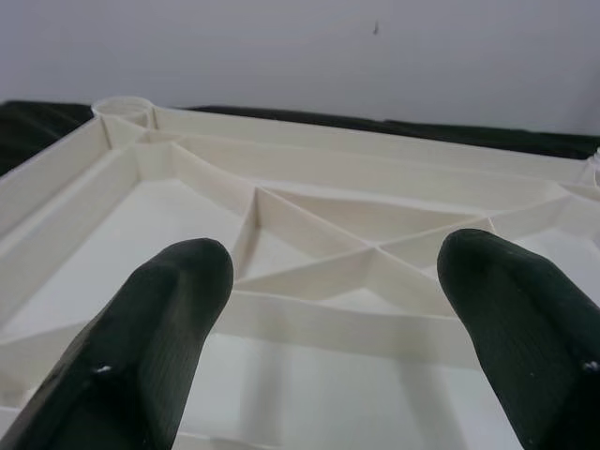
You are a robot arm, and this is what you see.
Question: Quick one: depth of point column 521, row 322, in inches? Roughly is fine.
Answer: Around 3 in

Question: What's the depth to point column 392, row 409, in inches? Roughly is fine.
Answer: Around 6 in

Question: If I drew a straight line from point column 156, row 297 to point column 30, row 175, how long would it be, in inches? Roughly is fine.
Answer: Around 10 in

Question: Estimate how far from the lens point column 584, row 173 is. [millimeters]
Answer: Around 328 mm

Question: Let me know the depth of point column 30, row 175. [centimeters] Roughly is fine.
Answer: Around 25 cm

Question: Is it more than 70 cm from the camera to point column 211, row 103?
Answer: No

